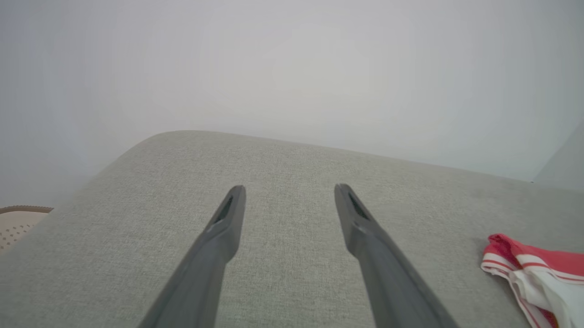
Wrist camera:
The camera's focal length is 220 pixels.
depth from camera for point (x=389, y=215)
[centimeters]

around 25.3 centimeters

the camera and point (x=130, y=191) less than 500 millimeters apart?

yes

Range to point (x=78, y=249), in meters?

around 0.191 meters

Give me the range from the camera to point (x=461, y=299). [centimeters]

around 18.1 centimeters

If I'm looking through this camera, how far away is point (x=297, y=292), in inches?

around 7.0 inches

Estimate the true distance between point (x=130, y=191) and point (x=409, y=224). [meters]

around 0.319 meters

